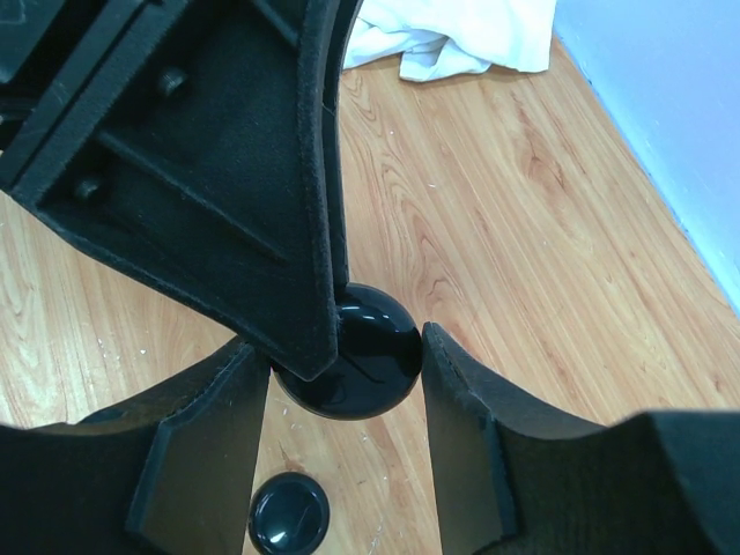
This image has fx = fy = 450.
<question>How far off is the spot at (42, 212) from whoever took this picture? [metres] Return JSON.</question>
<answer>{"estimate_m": 0.093}</answer>
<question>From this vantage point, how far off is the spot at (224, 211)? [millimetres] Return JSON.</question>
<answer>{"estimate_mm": 104}</answer>
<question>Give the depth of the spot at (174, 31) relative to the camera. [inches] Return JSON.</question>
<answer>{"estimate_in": 3.2}</answer>
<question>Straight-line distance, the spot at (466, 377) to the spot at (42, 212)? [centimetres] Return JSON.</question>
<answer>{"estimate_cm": 9.6}</answer>
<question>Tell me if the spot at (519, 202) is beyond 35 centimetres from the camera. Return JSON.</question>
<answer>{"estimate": true}</answer>
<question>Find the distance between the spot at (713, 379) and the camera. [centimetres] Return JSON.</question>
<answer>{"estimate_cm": 44.5}</answer>
